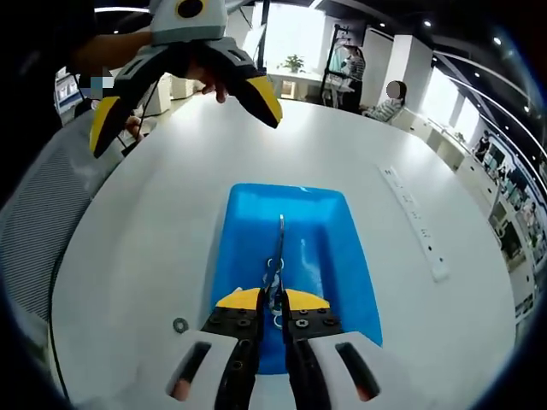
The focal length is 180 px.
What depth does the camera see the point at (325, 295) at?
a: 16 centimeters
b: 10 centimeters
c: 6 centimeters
a: 16 centimeters
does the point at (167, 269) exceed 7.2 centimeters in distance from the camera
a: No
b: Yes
b: Yes
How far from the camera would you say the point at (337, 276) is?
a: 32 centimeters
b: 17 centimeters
b: 17 centimeters
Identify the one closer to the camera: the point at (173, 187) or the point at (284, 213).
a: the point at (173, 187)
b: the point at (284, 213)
b: the point at (284, 213)
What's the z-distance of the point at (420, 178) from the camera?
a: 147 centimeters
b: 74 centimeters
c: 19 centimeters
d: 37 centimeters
d: 37 centimeters
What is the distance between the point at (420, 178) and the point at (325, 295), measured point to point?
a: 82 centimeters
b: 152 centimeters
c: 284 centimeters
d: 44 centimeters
d: 44 centimeters
